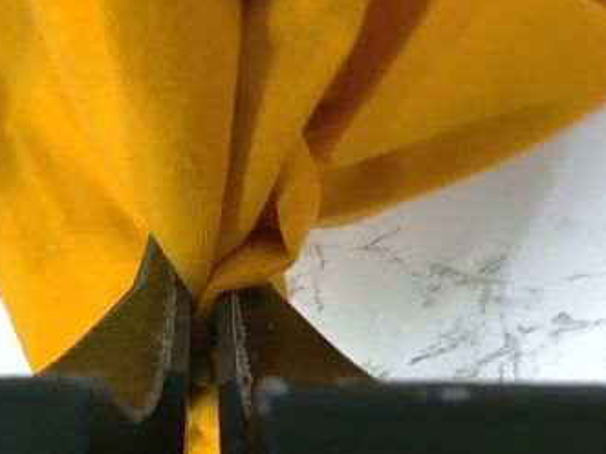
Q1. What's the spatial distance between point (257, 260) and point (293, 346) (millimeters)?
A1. 27 mm

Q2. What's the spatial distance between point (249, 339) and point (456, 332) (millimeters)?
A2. 184 mm

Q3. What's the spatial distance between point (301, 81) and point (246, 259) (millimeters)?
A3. 29 mm

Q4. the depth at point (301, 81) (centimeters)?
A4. 10.8 cm

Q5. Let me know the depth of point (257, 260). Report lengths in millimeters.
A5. 113 mm

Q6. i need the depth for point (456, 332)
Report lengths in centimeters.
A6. 26.4 cm

